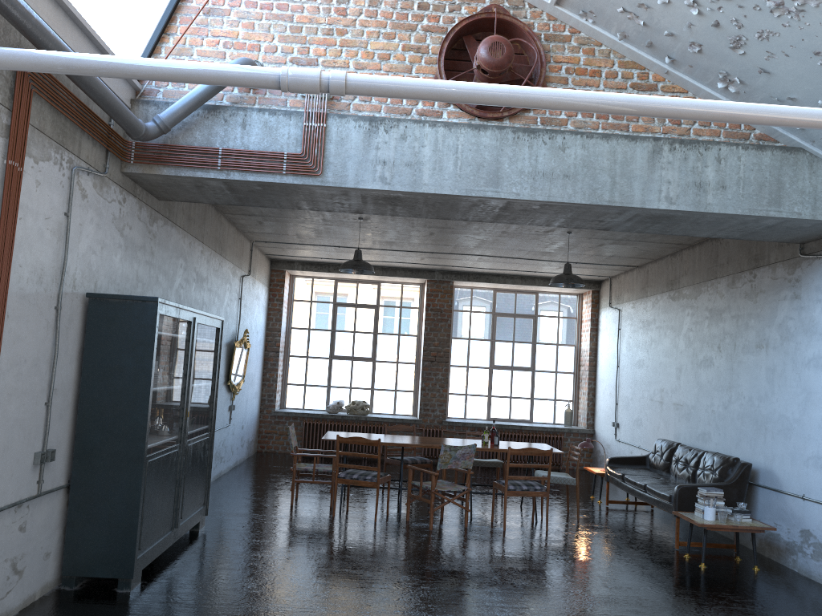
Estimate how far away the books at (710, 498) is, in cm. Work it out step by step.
Endpoints: (696, 497), (724, 498)
Physical span: about 30.4 cm
Apparent span = sqrt((724 - 696)^2 + (498 - 497)^2) = 28 px
Focal length: about 710 px
Distance = focal length * physical span / apparent span = 710 * 30.4 / 28 = 770.9 cm
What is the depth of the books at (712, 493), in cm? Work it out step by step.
Endpoints: (697, 492), (724, 494)
Physical span: about 28.7 cm
Apparent span = sqrt((724 - 697)^2 + (494 - 492)^2) = 27 px
Distance = focal length * physical span / apparent span = 710 * 28.7 / 27 = 754.7 cm
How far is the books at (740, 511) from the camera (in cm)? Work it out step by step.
Endpoints: (727, 509), (751, 511)
Physical span: about 26.3 cm
Apparent span = sqrt((751 - 727)^2 + (511 - 509)^2) = 24 px
Distance = focal length * physical span / apparent span = 710 * 26.3 / 24 = 778.0 cm
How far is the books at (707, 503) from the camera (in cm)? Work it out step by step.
Endpoints: (695, 503), (724, 503)
Physical span: about 31.5 cm
Apparent span = 724 - 695 = 29 px
Distance = focal length * physical span / apparent span = 710 * 31.5 / 29 = 771.2 cm
